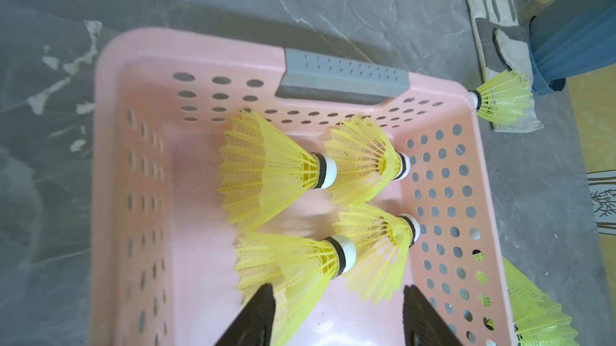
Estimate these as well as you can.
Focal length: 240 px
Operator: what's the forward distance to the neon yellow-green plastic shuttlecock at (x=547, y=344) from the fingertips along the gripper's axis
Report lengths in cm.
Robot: 7 centimetres.
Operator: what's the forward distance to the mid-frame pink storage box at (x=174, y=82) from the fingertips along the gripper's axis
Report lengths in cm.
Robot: 4 centimetres.
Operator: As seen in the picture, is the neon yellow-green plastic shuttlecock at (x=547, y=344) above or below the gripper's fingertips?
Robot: Below.
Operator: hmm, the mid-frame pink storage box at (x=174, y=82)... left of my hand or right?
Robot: Left.
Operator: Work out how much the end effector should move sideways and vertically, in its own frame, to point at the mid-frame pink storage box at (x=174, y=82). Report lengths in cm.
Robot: Left 7 centimetres, up 7 centimetres.
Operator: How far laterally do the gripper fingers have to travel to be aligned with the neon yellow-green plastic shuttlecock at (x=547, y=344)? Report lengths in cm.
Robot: Right 21 centimetres.
